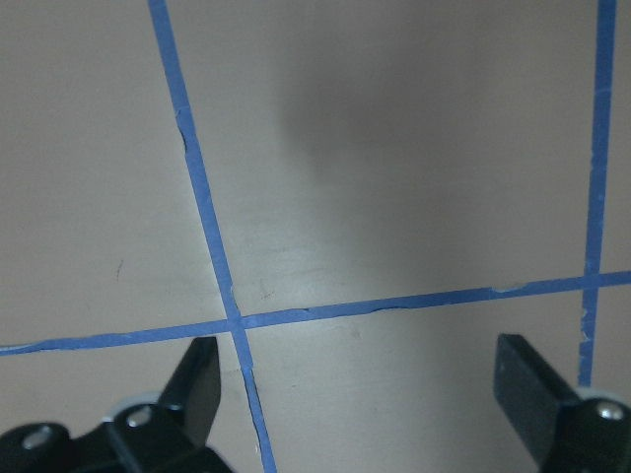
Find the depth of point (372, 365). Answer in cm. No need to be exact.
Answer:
It's about 33 centimetres away.
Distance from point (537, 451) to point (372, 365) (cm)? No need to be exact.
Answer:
Estimated: 22 centimetres.
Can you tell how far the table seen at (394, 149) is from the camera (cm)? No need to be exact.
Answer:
Maybe 28 centimetres.
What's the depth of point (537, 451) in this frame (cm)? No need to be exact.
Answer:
11 centimetres or so.
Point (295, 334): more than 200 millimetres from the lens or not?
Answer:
yes
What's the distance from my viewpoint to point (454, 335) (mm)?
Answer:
317 millimetres, roughly.
